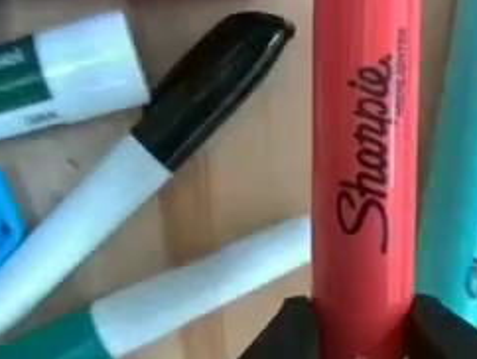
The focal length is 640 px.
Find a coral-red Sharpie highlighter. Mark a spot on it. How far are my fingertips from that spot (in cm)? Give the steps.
Where the fingertips would meet: pixel (373, 331), depth ~ 10.9 cm
Coral-red Sharpie highlighter: pixel (365, 168), depth ~ 9.6 cm
Ahead = object depth - fingertip depth = 9.6 - 10.9 = -1.3 cm
Right of the fingertips ~ -0.2 cm
Down from the fingertips ~ -2.6 cm
Distance = sqrt(ahead**2 + right**2 + down**2) = sqrt((-1.3)**2 + (-0.2)**2 + (-2.6)**2) = 2.9 cm
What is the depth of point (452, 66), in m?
0.134
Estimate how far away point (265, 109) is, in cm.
13.8
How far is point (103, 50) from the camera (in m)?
0.116
